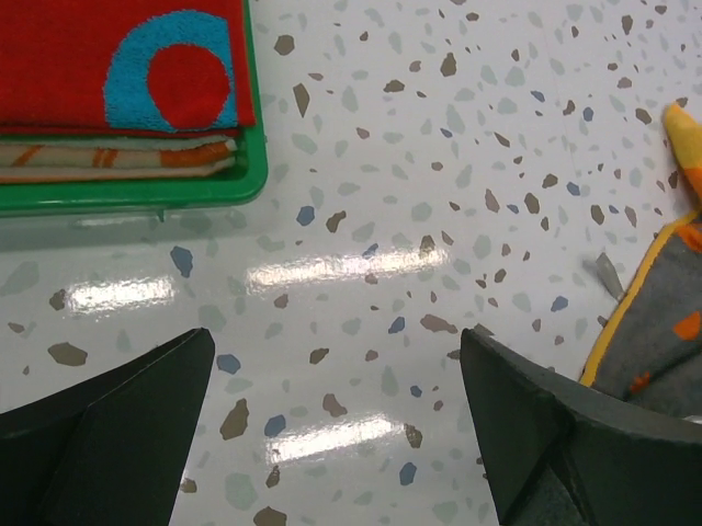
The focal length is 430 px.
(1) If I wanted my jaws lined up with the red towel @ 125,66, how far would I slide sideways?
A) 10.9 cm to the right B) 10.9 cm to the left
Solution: B) 10.9 cm to the left
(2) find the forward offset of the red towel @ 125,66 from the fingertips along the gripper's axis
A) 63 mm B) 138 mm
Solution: B) 138 mm
